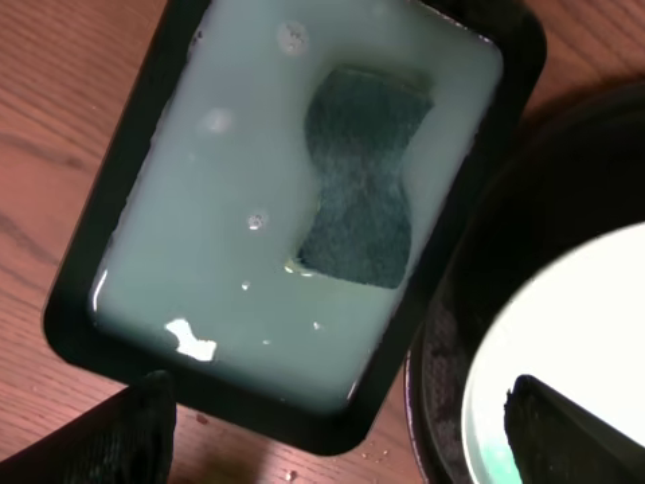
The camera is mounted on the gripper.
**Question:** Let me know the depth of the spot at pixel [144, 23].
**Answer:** 24.9 cm.

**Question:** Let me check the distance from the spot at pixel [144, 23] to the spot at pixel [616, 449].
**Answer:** 28.2 cm.

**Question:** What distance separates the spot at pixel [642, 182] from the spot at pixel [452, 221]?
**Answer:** 13.0 cm.

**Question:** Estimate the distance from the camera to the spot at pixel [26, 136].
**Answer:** 25.4 cm.

